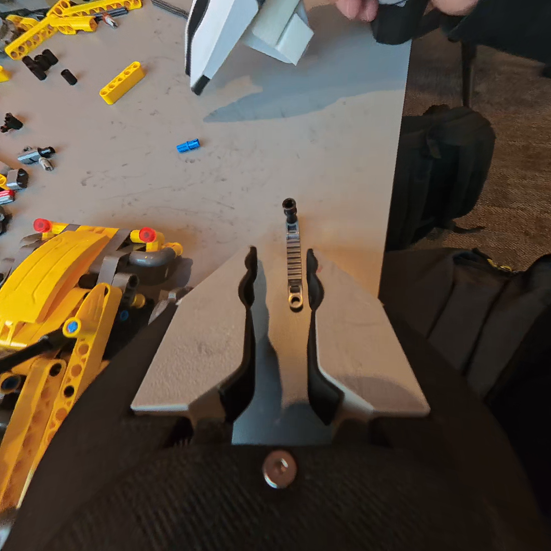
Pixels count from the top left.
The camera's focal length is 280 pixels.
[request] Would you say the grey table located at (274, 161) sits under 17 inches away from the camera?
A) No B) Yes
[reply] B
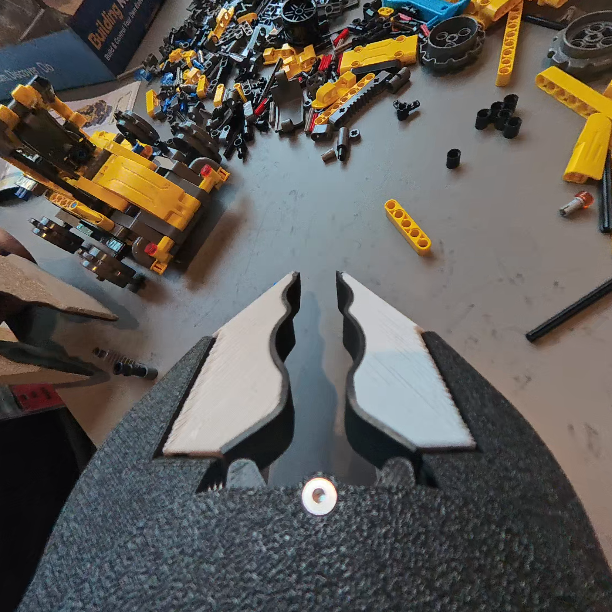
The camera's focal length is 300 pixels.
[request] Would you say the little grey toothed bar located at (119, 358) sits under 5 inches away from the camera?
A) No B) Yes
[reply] A
